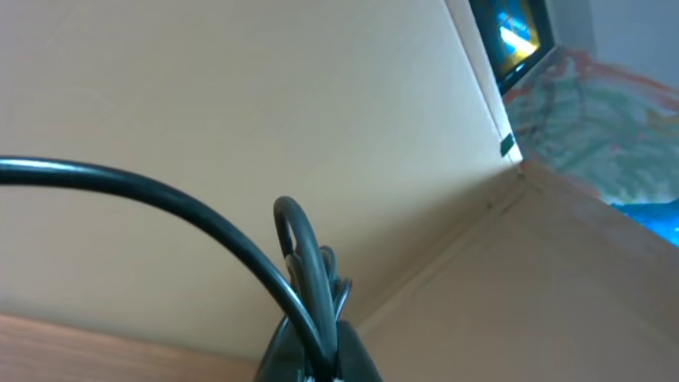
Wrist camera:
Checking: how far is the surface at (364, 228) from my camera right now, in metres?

0.799 m

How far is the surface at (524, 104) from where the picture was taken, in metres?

2.685 m

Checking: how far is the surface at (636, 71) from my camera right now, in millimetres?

2270 mm

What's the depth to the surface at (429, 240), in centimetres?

94.2 cm

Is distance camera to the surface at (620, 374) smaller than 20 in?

No

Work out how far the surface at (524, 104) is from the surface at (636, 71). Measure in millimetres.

605 mm

